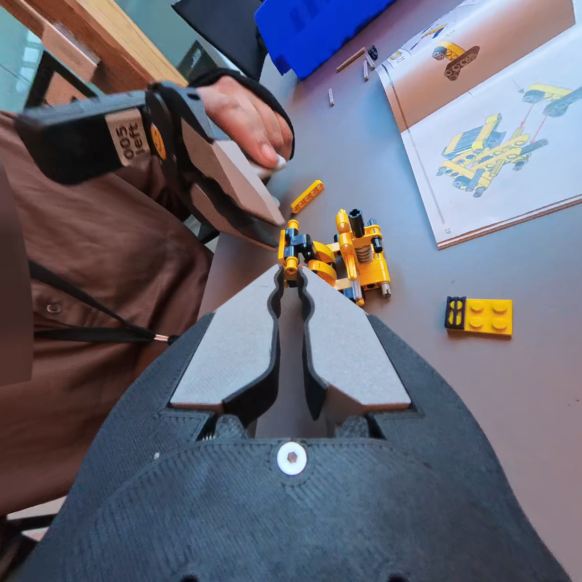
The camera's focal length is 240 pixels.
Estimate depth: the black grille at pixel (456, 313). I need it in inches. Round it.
Along the camera's viewing axis, the black grille at pixel (456, 313) is 5 in out.
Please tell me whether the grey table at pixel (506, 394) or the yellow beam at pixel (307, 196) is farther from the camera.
Comparing the grey table at pixel (506, 394) with the yellow beam at pixel (307, 196), the object at greater depth is the yellow beam.
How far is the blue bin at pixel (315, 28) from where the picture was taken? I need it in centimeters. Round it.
From the lens, the blue bin at pixel (315, 28) is about 34 cm away.
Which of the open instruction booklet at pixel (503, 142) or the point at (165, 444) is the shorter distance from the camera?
Of the open instruction booklet at pixel (503, 142) and the point at (165, 444), the lower depth value goes to the point at (165, 444).
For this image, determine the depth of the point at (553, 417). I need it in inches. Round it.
The point at (553, 417) is at a depth of 3 in.
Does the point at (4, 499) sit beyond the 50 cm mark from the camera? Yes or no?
No
